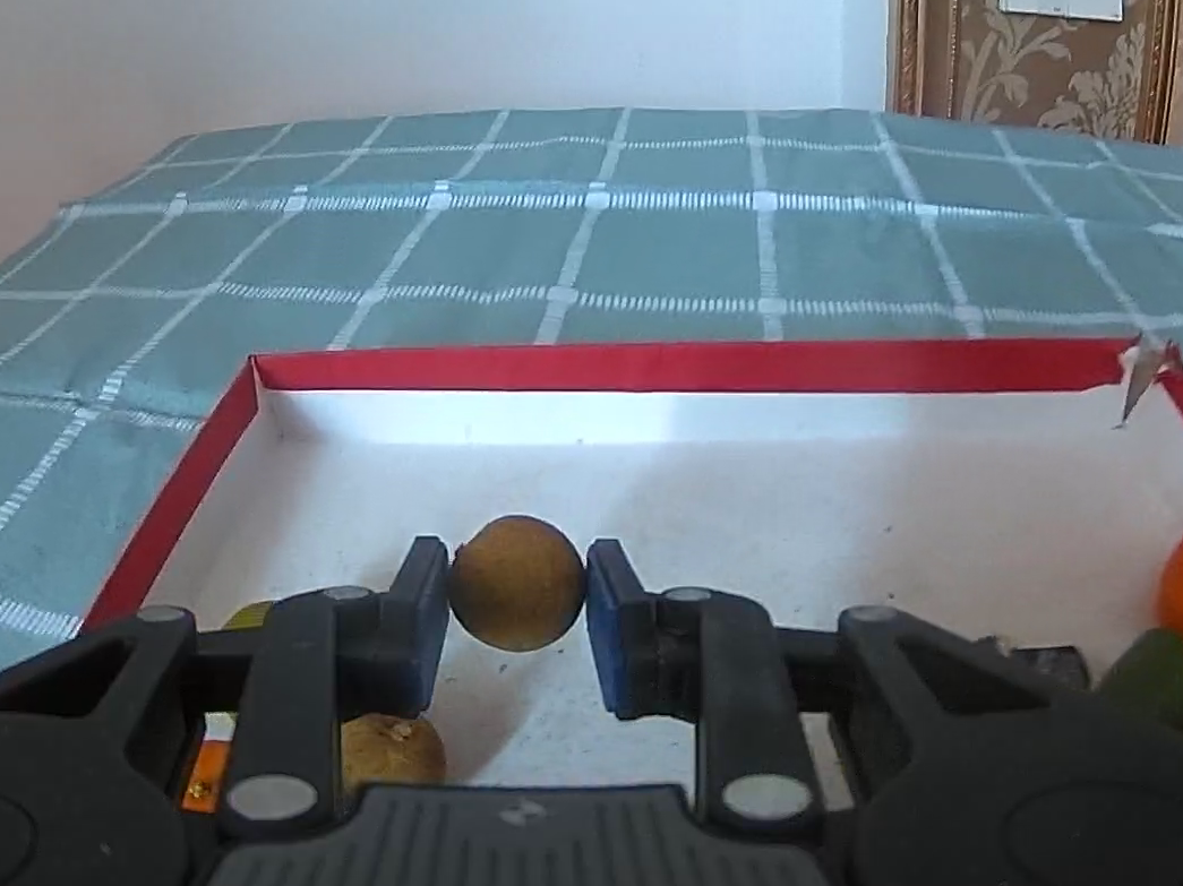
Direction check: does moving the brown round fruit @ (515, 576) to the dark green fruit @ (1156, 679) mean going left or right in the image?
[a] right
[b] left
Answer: a
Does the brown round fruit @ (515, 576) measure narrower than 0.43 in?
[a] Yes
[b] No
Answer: b
